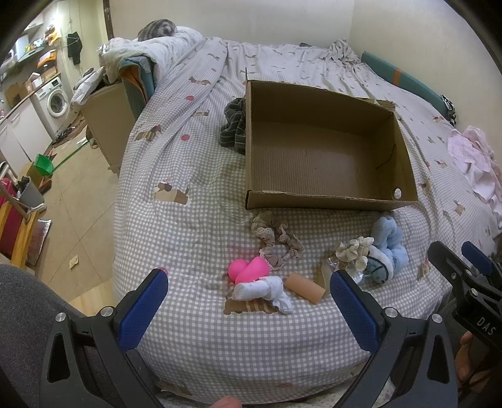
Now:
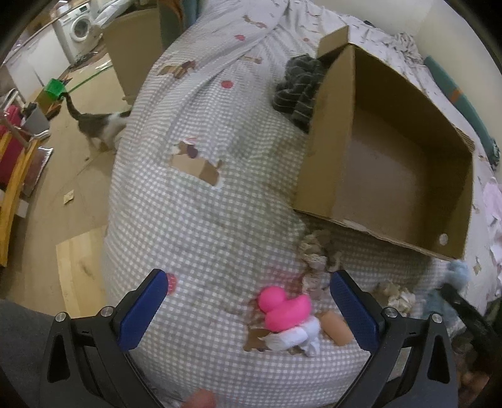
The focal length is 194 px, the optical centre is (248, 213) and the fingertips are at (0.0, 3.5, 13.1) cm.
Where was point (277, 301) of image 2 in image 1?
[240, 268]
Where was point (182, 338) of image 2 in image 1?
[174, 312]
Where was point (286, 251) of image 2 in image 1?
[241, 232]
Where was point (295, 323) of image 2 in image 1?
[256, 278]
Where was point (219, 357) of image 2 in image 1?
[204, 322]
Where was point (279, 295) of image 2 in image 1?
[241, 263]
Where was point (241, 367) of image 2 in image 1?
[224, 329]
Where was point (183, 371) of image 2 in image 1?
[179, 344]
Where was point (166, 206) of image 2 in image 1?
[155, 224]
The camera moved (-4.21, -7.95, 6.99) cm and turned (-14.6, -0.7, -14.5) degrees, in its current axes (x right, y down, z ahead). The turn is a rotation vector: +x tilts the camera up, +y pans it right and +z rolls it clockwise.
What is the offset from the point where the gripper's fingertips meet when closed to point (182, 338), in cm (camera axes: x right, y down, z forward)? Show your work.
In image 1: (174, 312)
Lens distortion: too large to triangulate
Estimated depth ≈ 14.7 cm
Right of the camera ≈ -6.3 cm
Down from the camera ≈ 11.8 cm
Offset = (right, down, depth) - fingertips = (-6.3, 11.8, 14.7) - (0.0, 3.5, 13.1) = (-6.3, 8.3, 1.6) cm
Is that point where the fingertips would close? no
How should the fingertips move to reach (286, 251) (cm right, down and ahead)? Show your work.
In image 1: (241, 232)
Lens distortion: small
Without the rotation = (241, 232) rotated by (14.6, 0.7, 14.5) degrees = (245, 181)
Disparity in y = 181 - 251 = -70 px
Pixels from centre = 181 - 213 = -32 px
Depth = (focal length × move down - pixels from centre × move ahead) / disparity = (194 × (-7.95) - (-32) × 6.99) / (-70) = (-1542.3 - (-223.68)) / (-70) = -1318.62 / (-70) = 18.8 cm
Right of the camera = (x - centre x) × depth / focal length = (286 - 248) × 18.8 / 194 = 3.7 cm
Down from the camera = (y - centre y) × depth / focal length = (251 - 213) × 18.8 / 194 = 3.7 cm
Offset = (right, down, depth) - fingertips = (3.7, 3.7, 18.8) - (0.0, 3.5, 13.1) = (3.7, 0.2, 5.7) cm
Is that point where the fingertips would close? no
